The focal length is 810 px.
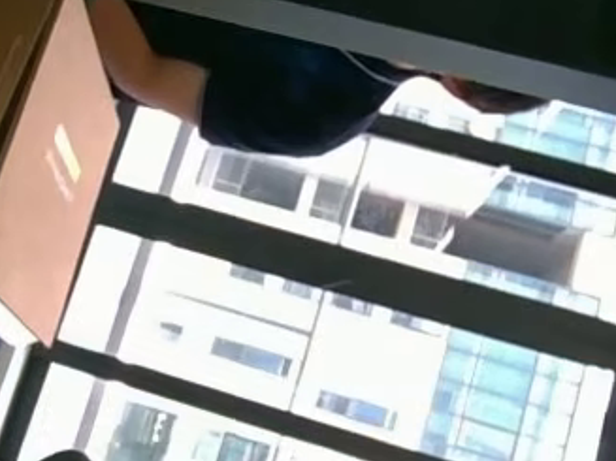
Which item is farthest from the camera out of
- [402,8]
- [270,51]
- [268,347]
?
[268,347]

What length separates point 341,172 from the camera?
2.63 m

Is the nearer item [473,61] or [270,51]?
[473,61]

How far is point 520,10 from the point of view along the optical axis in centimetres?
49.5

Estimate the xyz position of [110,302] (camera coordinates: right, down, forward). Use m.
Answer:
(-0.619, 0.222, 2.469)

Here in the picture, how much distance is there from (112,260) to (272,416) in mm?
702

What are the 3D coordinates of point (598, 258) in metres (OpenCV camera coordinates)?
(0.839, 0.090, 2.532)

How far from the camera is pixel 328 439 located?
2.34 m

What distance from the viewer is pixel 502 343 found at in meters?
2.44

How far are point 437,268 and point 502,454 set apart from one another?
569 mm

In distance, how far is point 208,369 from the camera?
7.889 ft

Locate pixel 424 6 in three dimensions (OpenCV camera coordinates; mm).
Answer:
(65, -128, 495)

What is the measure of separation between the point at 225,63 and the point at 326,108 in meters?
0.15

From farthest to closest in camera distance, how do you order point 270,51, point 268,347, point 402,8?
point 268,347 → point 270,51 → point 402,8

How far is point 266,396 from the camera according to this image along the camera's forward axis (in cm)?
238.1

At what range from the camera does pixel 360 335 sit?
2.44 meters

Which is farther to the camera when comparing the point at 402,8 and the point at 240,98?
the point at 240,98

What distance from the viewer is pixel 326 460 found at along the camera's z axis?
91.49 inches

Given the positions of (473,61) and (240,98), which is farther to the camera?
(240,98)

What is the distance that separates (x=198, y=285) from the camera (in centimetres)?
249.1

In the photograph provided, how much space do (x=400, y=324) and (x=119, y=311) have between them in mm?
852

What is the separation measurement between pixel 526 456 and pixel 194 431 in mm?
939

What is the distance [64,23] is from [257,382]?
1.94m
